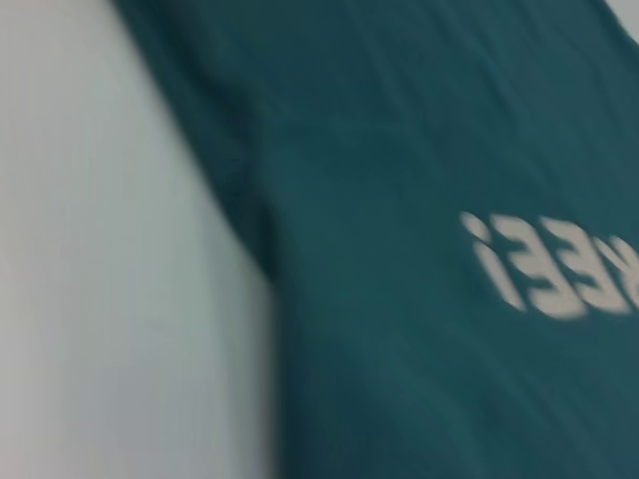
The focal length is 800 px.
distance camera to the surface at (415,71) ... 44.1cm
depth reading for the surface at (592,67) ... 60.4cm
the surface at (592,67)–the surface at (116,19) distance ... 39.8cm
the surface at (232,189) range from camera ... 29.5cm
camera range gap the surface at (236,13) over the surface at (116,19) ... 5.0cm
